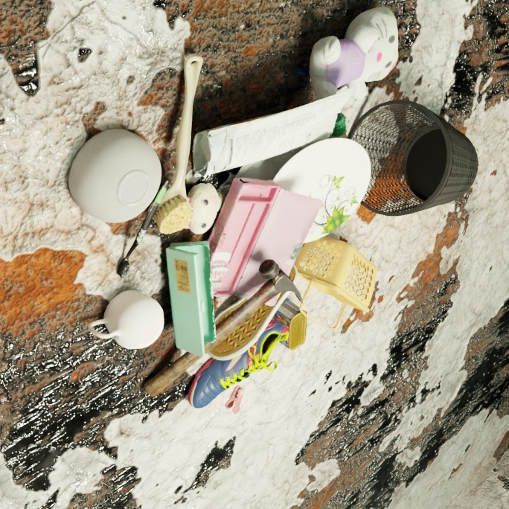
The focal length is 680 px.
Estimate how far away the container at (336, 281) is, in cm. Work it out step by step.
Edges: (331, 237), (331, 328)
Physical span parallel to the image plane ≈ 18.8 cm
Span in the image = 328 − 237 = 91 px
Distance = focal length × physical span / span in the image = 680 × 18.8 / 91 = 140.5 cm
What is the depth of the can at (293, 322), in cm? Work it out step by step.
Edges: (285, 298), (300, 345)
Physical span parallel to the image plane ≈ 10.2 cm
Span in the image = √((300 − 285)² + (345 − 298)²) = 49 px
Distance = focal length × physical span / span in the image = 680 × 10.2 / 49 = 141.6 cm
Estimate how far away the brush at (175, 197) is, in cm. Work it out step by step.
Edges: (200, 56), (166, 234)
Physical span parallel to the image plane ≈ 27.0 cm
Span in the image = √((200 − 166)² + (234 − 56)²) = 181 px
Distance = focal length × physical span / span in the image = 680 × 27.0 / 181 = 101.4 cm
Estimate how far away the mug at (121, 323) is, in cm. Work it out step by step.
Edges: (105, 308), (161, 333)
Physical span parallel to the image plane ≈ 9.7 cm
Span in the image = √((161 − 105)² + (333 − 308)²) = 61 px
Distance = focal length × physical span / span in the image = 680 × 9.7 / 61 = 108.1 cm
